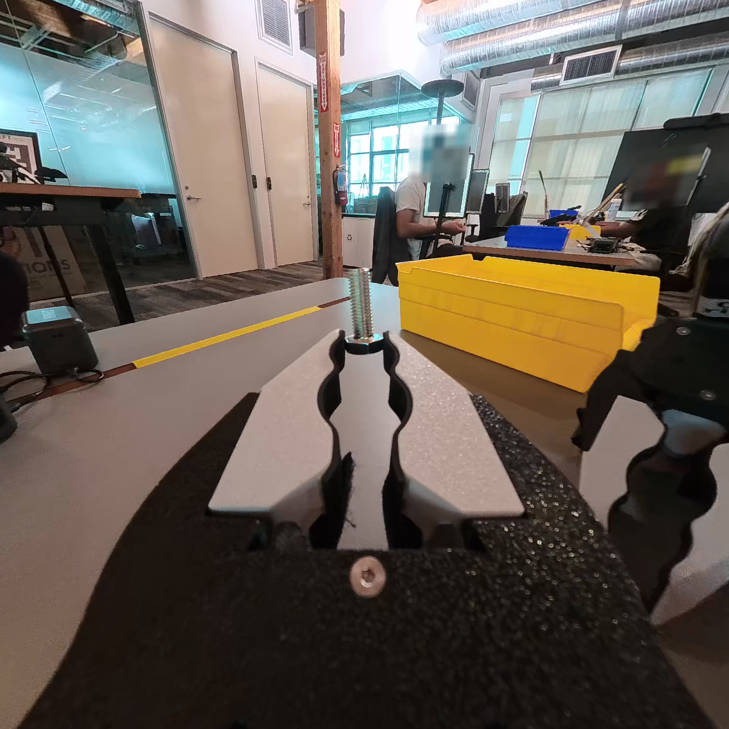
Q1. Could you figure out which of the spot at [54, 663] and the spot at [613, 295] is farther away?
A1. The farther one is the spot at [613, 295].

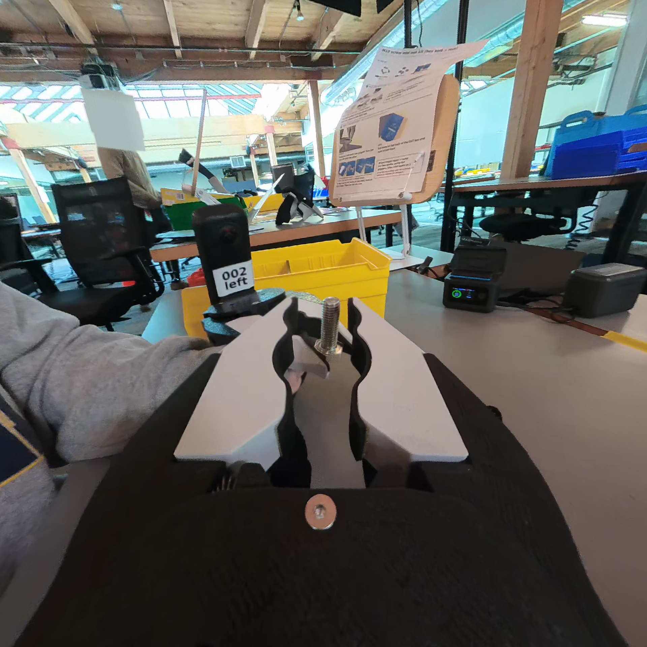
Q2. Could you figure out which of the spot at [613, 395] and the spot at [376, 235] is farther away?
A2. The farther one is the spot at [376, 235].

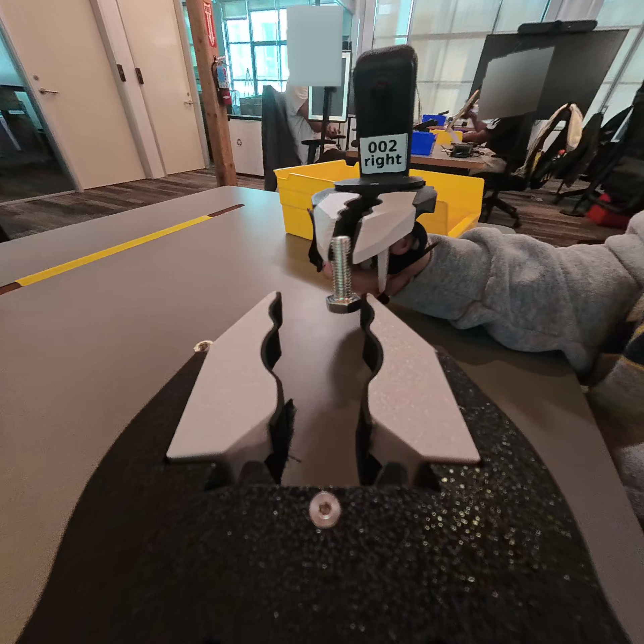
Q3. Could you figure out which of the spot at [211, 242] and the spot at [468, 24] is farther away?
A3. The farther one is the spot at [468, 24].

